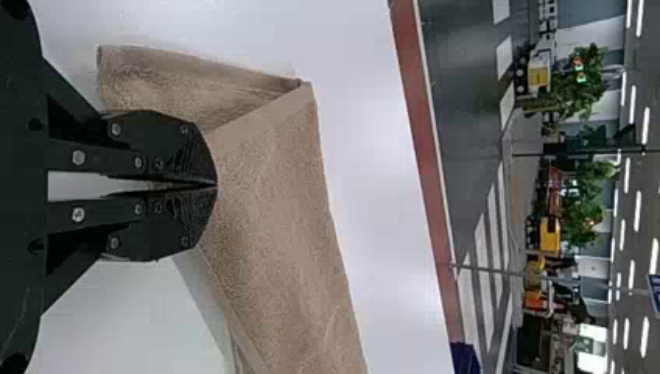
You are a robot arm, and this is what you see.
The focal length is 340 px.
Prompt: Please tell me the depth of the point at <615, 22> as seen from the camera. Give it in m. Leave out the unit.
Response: 11.50

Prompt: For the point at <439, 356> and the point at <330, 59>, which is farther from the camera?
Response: point at <439, 356>

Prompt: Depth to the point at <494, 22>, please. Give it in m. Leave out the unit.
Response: 5.67

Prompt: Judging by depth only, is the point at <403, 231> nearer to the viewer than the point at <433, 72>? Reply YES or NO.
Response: YES

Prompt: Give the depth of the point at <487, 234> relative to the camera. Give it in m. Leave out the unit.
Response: 5.24

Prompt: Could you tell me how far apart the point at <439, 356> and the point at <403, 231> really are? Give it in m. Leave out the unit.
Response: 0.31

